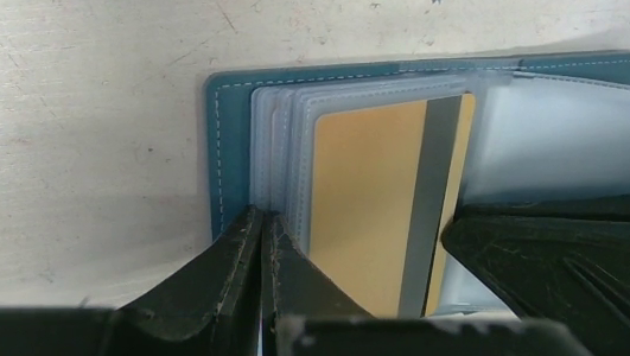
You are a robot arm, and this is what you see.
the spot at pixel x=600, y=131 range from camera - 17.9 cm
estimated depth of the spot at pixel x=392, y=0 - 14.5 cm
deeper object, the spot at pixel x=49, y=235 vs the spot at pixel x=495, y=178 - the spot at pixel x=495, y=178
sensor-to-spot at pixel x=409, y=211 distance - 16.5 cm
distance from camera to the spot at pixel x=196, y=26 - 12.7 cm
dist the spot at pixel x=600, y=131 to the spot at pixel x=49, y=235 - 17.8 cm
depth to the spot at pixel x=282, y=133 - 14.1 cm
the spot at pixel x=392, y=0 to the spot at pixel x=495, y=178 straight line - 7.2 cm
